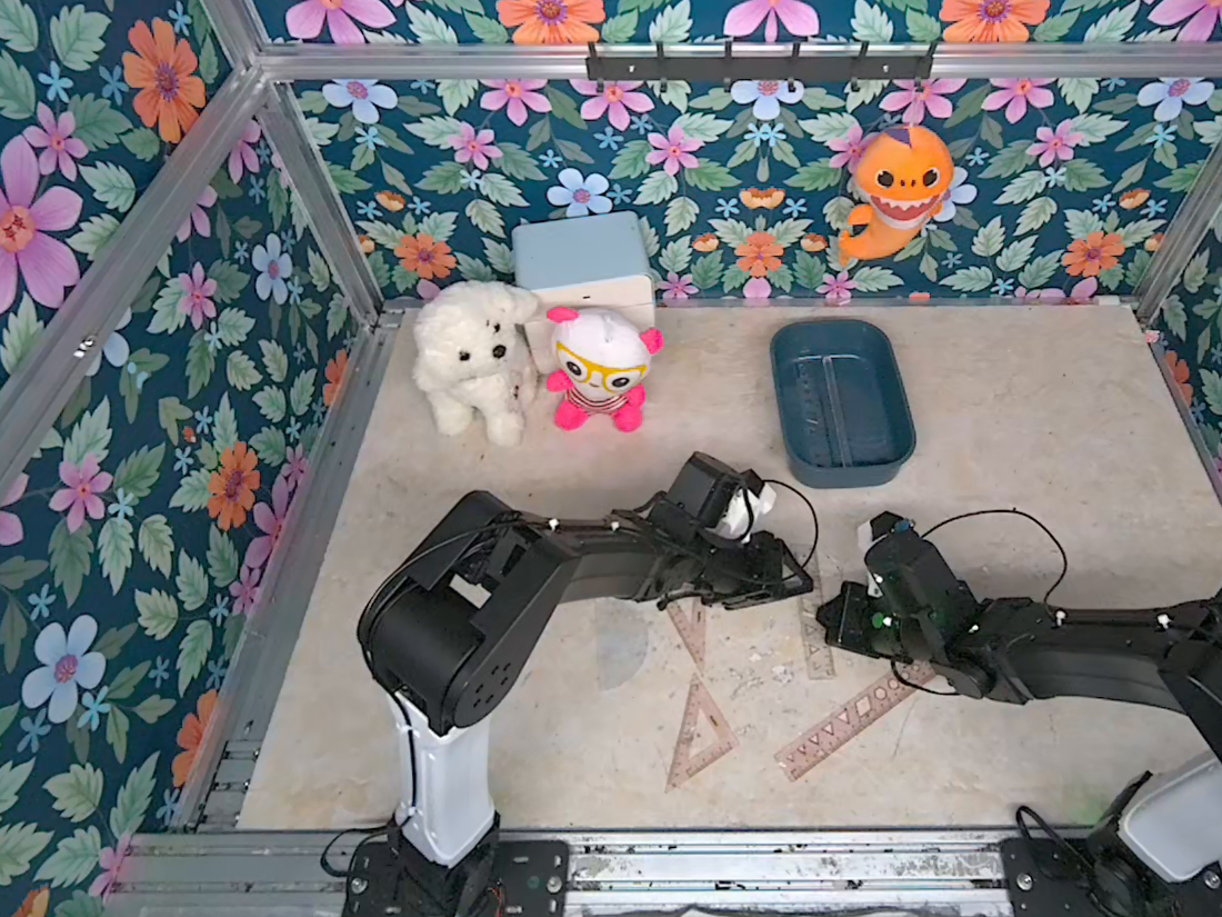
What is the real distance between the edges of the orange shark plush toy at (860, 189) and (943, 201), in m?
0.105
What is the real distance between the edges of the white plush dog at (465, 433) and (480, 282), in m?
0.218
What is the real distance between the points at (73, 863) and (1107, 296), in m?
1.401
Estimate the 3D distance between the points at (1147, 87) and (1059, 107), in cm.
10.1
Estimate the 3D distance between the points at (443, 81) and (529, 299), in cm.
28.4
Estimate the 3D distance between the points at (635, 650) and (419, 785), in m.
0.342
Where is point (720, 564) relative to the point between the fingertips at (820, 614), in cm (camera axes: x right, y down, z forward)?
-11.3, -7.7, -9.1
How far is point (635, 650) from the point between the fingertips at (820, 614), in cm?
21.0
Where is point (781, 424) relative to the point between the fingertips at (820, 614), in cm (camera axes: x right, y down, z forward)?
-3.5, -20.8, 10.3
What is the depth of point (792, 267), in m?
1.220
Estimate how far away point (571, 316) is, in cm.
97.4
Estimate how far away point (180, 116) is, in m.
0.853
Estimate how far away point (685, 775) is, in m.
0.819
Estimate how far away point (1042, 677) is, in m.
0.622
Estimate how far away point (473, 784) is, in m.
0.614
